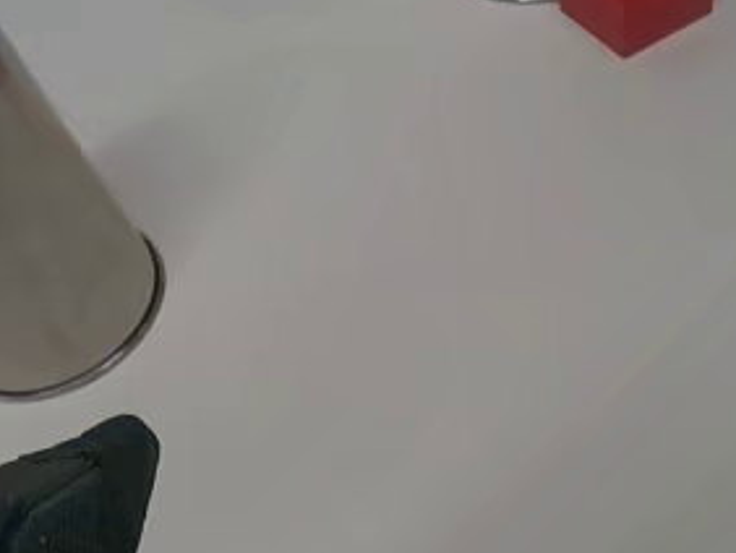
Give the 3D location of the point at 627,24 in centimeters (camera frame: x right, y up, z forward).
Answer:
(6.9, 6.6, 27.5)

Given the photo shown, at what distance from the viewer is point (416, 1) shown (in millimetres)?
314

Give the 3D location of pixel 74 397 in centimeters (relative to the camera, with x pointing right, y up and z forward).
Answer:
(-6.8, -2.9, 24.2)

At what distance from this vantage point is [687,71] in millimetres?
270

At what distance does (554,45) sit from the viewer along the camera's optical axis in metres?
0.288

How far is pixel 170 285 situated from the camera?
0.259m

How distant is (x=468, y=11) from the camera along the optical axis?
0.305 metres

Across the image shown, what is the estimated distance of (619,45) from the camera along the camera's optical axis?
0.278 meters

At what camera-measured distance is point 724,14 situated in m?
0.282

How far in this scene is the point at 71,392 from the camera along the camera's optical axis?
0.243m

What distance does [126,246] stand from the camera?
254 millimetres
